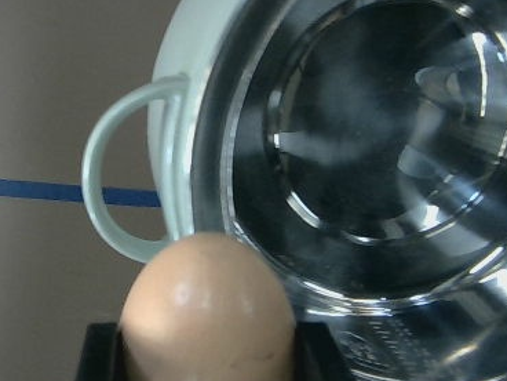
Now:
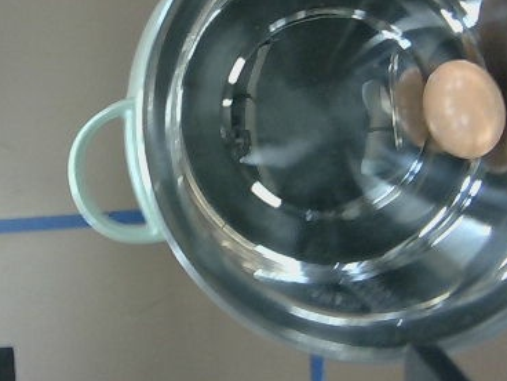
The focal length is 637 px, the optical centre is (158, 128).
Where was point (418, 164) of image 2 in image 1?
[479, 195]
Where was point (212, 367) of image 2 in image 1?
hidden
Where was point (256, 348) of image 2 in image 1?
hidden
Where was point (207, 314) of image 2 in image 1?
hidden
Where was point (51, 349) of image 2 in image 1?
[8, 336]
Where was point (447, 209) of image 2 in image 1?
[504, 255]
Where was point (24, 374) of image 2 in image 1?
out of view
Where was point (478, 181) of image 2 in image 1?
out of view
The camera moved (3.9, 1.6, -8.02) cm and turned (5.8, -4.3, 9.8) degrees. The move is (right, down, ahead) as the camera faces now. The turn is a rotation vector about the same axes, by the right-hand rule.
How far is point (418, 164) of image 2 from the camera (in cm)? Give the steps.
Match in image 1: (479, 195)
Lens distortion: small
Without the rotation = (479, 195) rotated by (-5.8, 4.3, -9.8) degrees = (558, 202)
Parallax in x = 558 - 418 = 140 px
Pixels from centre = 558 - 158 = 400 px
Depth = (focal length × move right - pixels from centre × move ahead) / parallax = (637 × 3.9 - 400 × (-8.02)) / 140 = (2484.3 - (-3208)) / 140 = 5692.3 / 140 = 40.7 cm
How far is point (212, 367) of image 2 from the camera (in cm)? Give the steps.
Match in image 1: hidden, so can't triangulate
Depth by eye ≈ 44.9 cm
